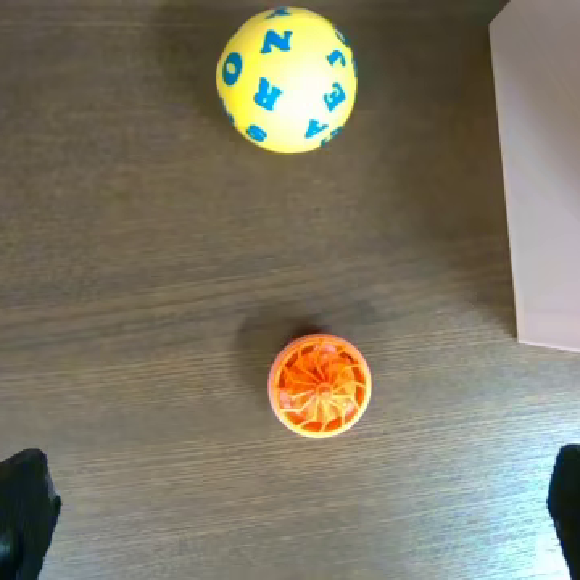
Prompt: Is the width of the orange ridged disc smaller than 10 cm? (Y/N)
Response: Y.

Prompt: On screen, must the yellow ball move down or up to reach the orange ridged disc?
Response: Down.

